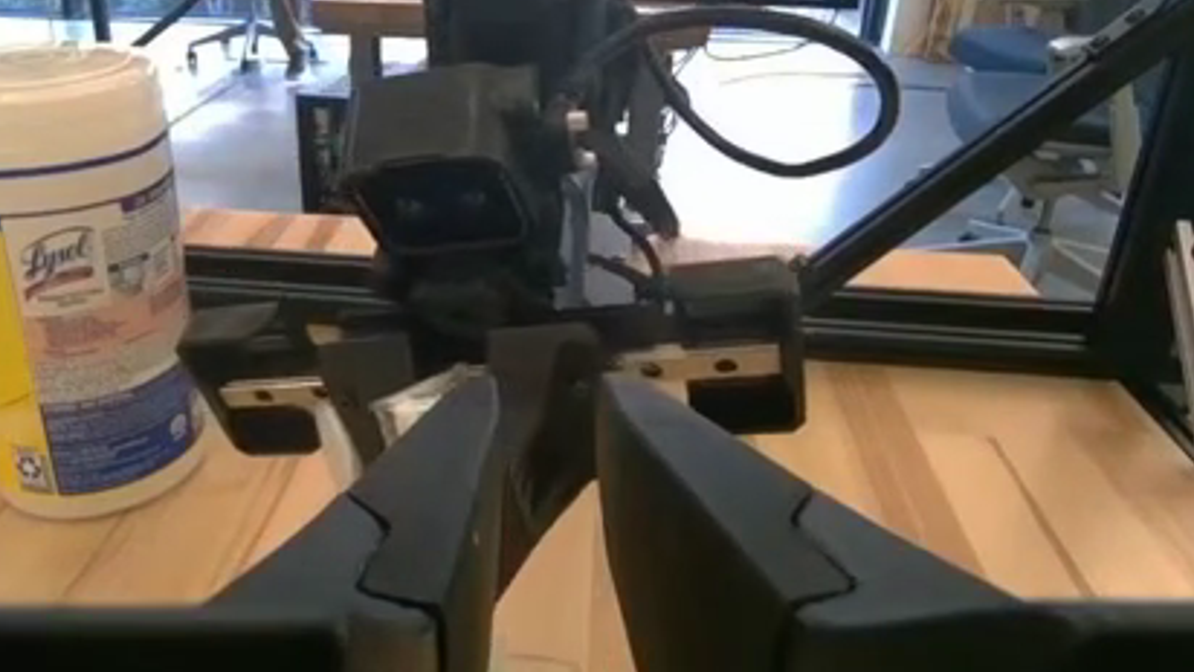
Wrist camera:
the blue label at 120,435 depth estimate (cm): 44.9
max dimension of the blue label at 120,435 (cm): 6.6
